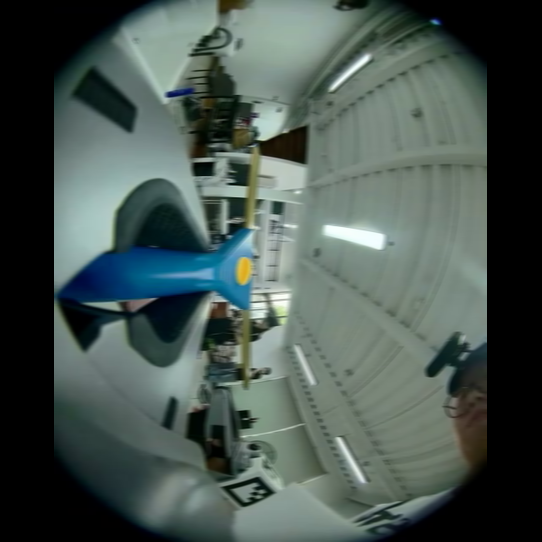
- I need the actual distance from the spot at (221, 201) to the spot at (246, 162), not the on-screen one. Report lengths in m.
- about 1.40m
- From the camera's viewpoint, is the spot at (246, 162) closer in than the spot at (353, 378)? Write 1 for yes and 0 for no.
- 0
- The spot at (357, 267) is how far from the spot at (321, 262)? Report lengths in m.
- about 1.08m
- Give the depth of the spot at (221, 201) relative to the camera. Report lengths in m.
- about 2.73m
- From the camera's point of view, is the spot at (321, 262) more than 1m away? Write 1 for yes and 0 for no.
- 1
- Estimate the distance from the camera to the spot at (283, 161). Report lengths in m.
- about 2.79m
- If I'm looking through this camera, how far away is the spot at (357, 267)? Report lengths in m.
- about 2.00m
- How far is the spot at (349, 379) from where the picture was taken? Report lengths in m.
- about 1.88m
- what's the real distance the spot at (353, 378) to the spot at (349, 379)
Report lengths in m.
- about 0.15m
